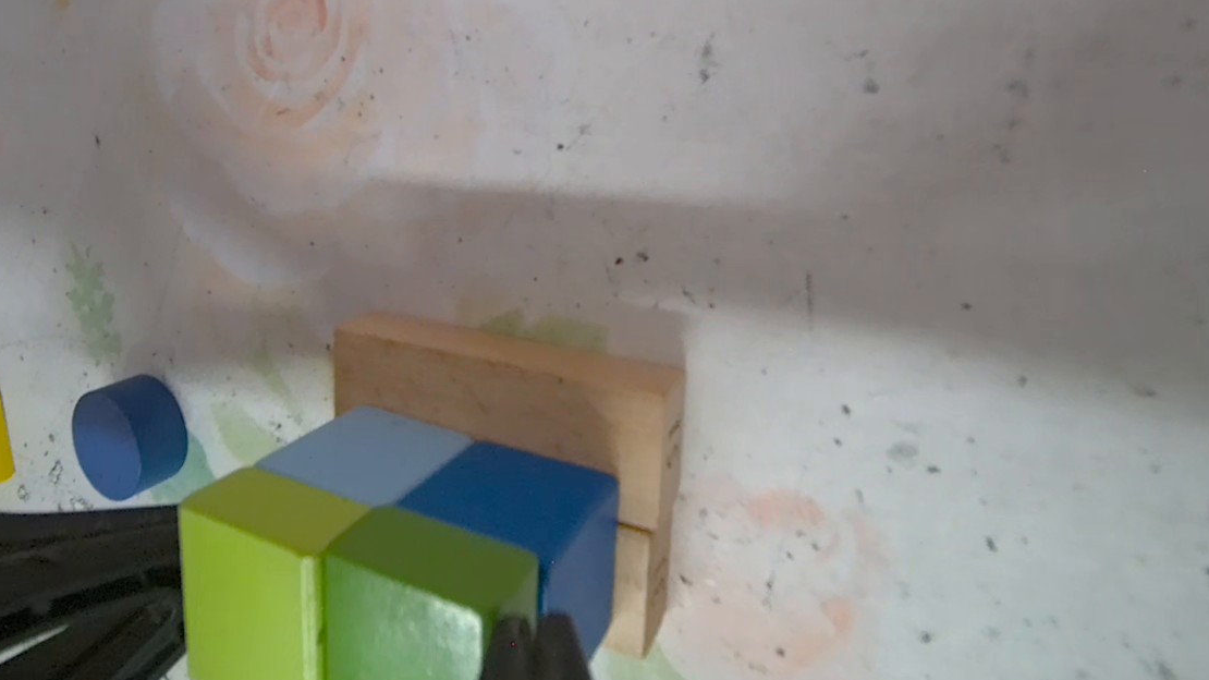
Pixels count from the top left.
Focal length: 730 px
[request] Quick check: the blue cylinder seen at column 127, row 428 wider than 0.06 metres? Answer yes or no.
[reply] no
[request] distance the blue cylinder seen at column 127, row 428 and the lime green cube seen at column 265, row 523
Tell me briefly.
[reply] Roughly 0.108 metres in a straight line.
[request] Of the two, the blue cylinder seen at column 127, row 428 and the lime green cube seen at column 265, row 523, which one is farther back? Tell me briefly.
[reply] The blue cylinder is further.
